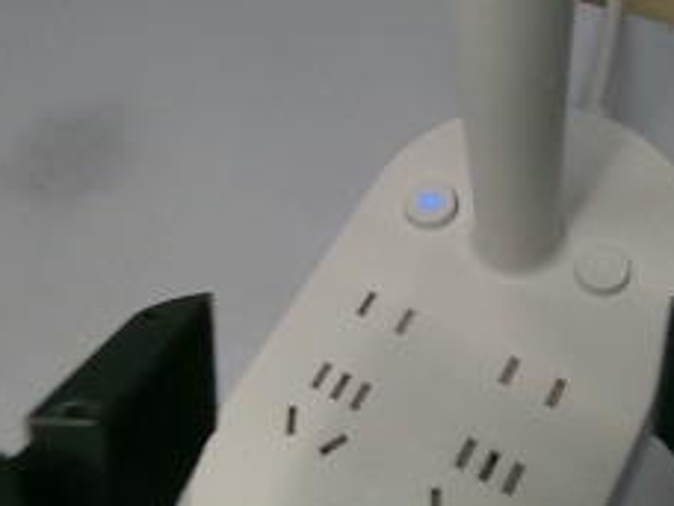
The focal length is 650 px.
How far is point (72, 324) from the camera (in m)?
0.239
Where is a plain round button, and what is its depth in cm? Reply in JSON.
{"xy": [604, 267], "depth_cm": 17.0}
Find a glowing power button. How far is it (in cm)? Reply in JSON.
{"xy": [430, 205], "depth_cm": 19.1}
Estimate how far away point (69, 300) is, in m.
0.245
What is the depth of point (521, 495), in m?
0.151
